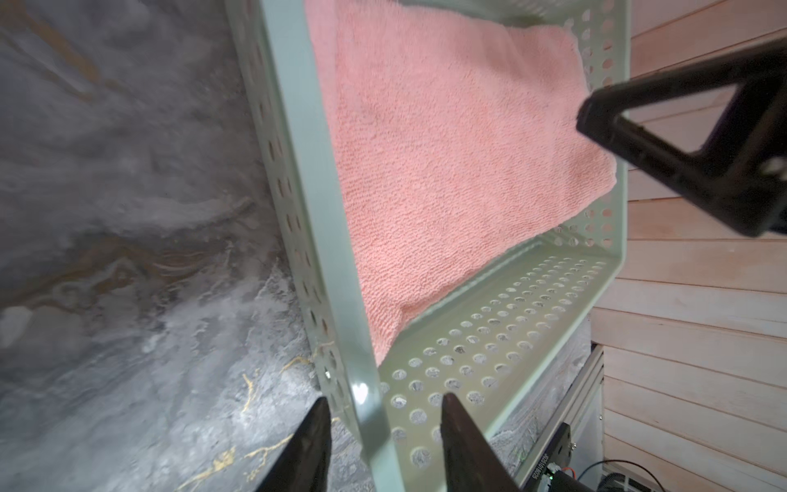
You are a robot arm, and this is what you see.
The distance from the fingertips to the pink towel seen at [468, 166] is 0.163 m.
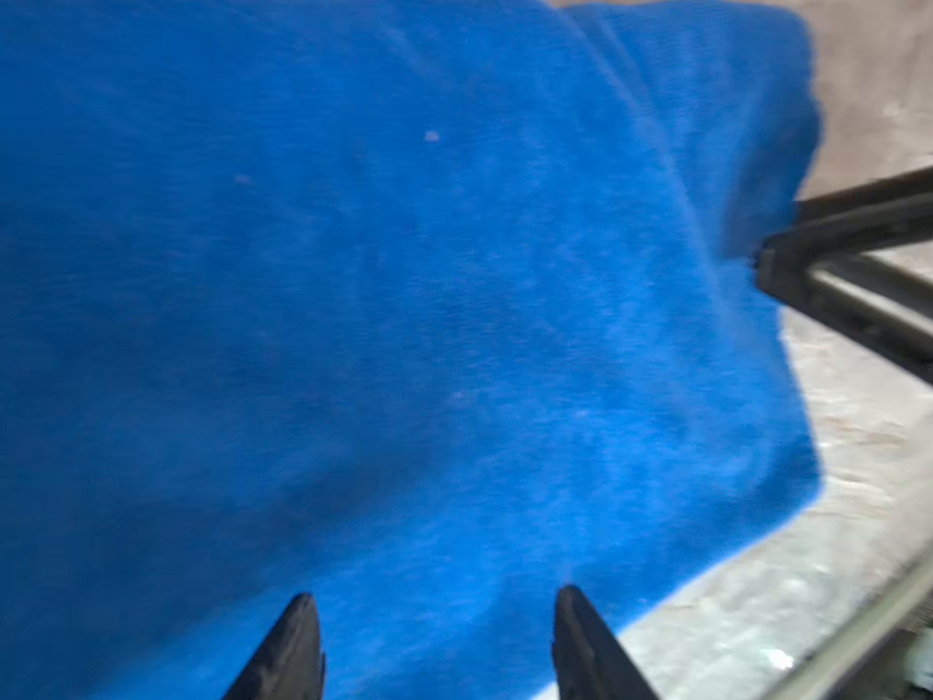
The distance from the fingertips to the blue towel seen at [227, 301] is 0.069 m.
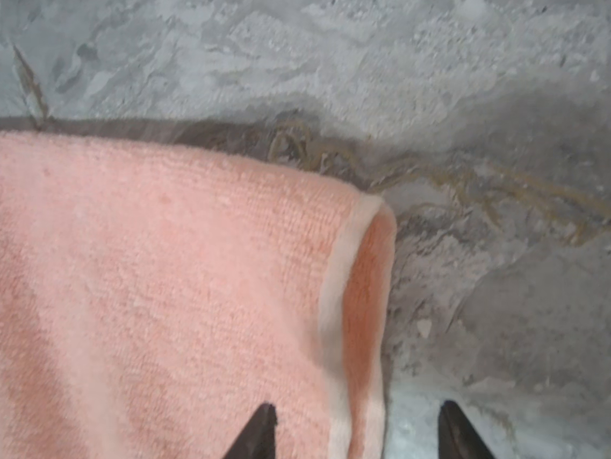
The distance from the fingertips to the pink towel seen at [107, 291] is 0.125 m.
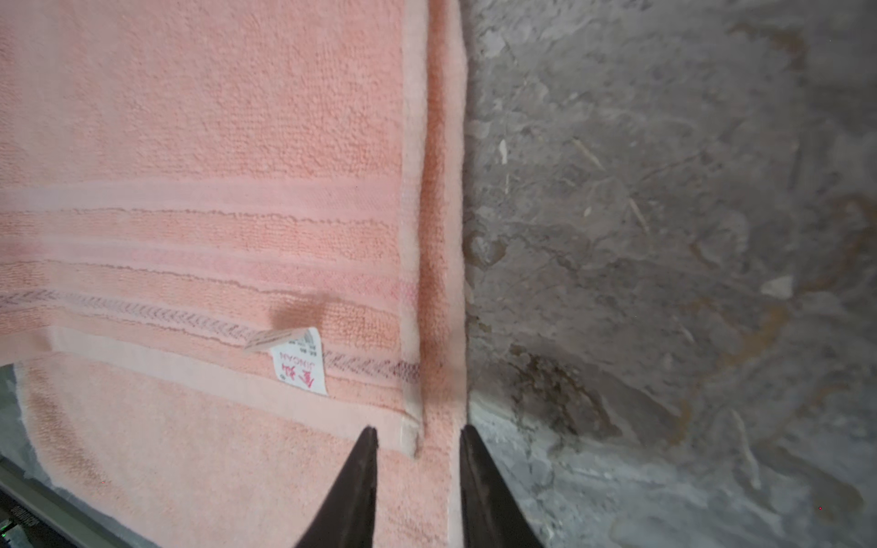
The distance from the fingertips to the white label seen at [297, 356] is 0.063 m.
